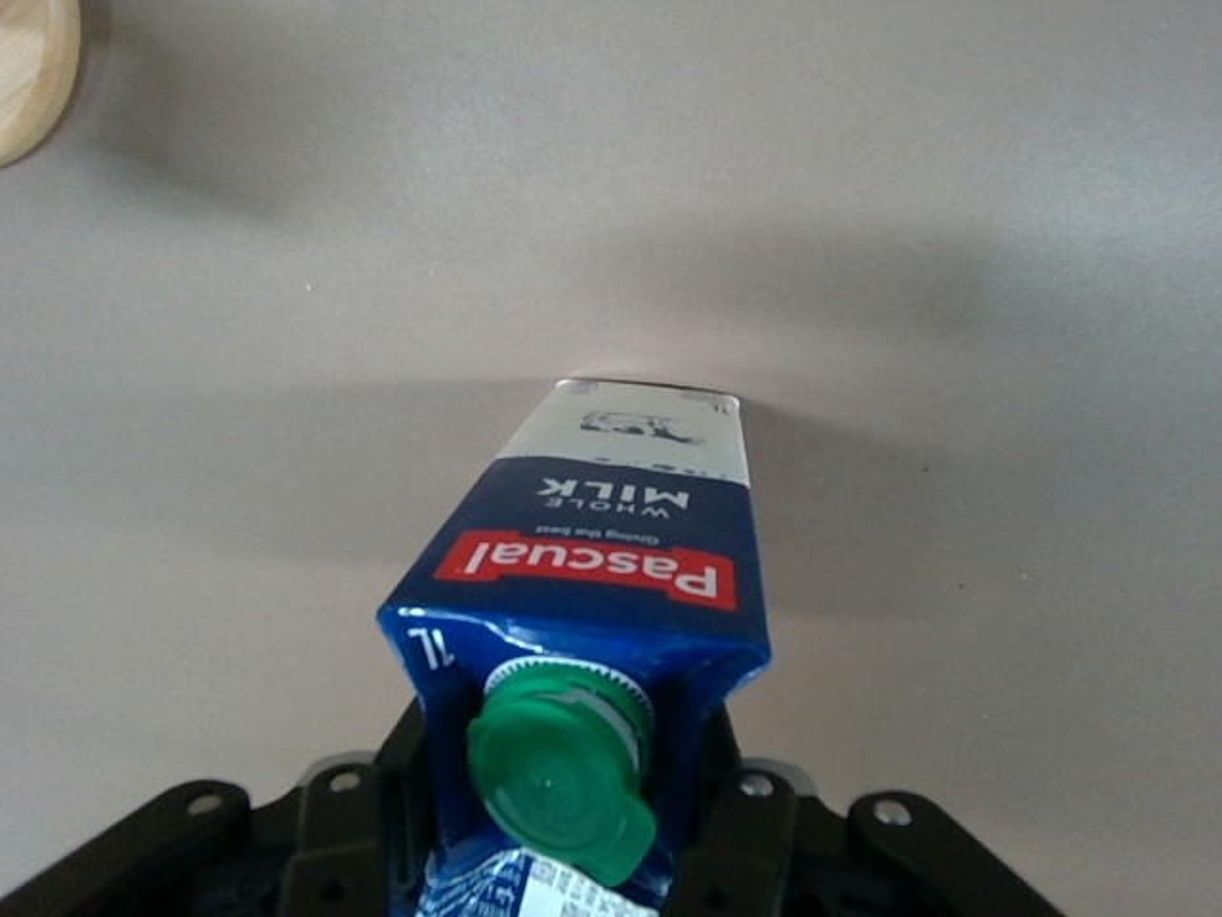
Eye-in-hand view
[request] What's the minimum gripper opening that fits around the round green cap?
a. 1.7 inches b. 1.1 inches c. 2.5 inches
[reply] b
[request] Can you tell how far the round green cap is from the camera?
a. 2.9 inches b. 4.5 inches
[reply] b
